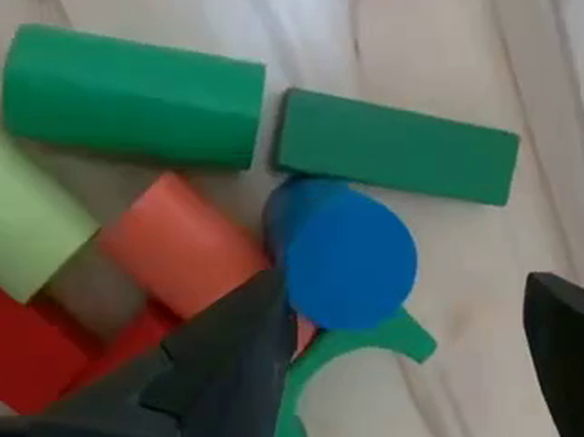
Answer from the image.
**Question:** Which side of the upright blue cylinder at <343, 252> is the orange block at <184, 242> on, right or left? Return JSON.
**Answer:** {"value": "left"}

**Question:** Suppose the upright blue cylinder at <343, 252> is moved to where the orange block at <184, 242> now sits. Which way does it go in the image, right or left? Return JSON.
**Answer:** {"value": "left"}

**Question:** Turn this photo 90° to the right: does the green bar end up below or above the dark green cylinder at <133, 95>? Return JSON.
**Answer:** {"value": "below"}

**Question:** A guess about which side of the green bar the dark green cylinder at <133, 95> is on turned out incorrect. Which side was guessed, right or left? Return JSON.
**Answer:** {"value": "right"}

